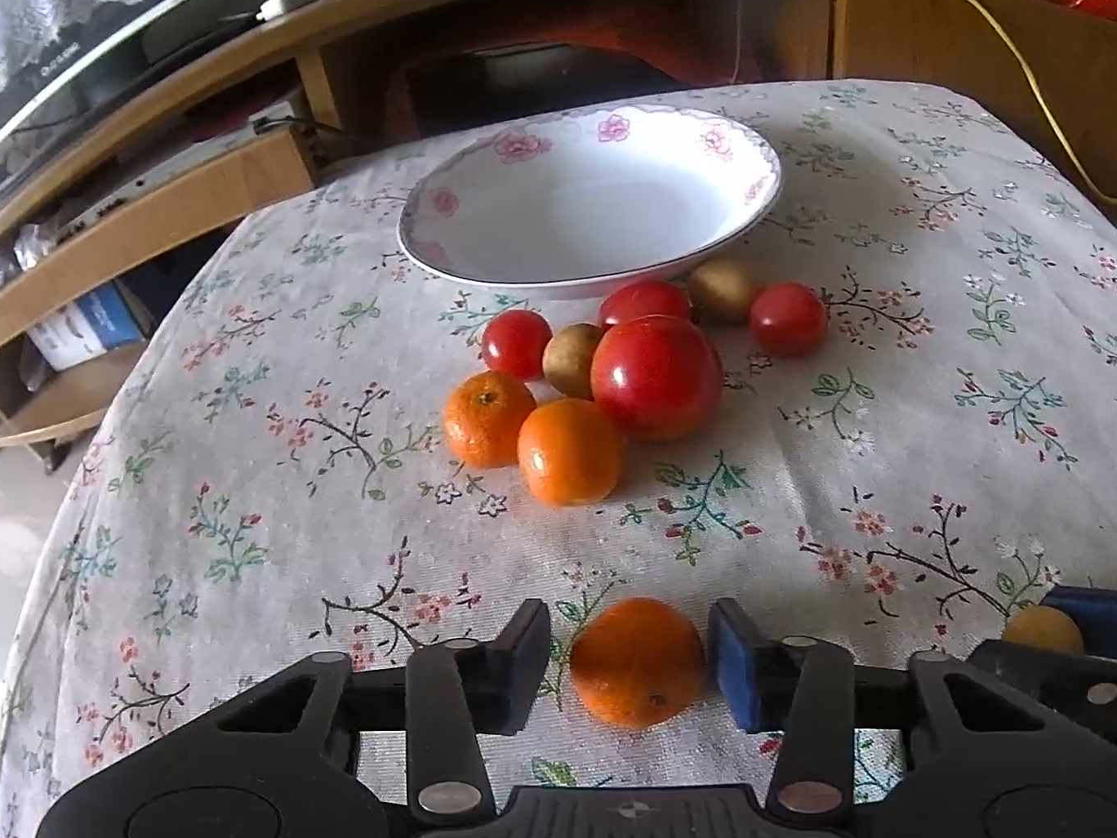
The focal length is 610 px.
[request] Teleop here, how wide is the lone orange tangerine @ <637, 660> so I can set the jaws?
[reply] The lone orange tangerine @ <637, 660> has a width of 30 mm.
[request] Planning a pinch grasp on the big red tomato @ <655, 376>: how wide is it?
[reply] The physical width of the big red tomato @ <655, 376> comes out to 41 mm.
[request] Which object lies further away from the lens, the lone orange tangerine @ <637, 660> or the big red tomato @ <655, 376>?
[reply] Measured from the camera, the farther of the lone orange tangerine @ <637, 660> and the big red tomato @ <655, 376> is the big red tomato.
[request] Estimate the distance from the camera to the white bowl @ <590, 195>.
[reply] Seen from the camera, the white bowl @ <590, 195> lies at a depth of 290 mm.
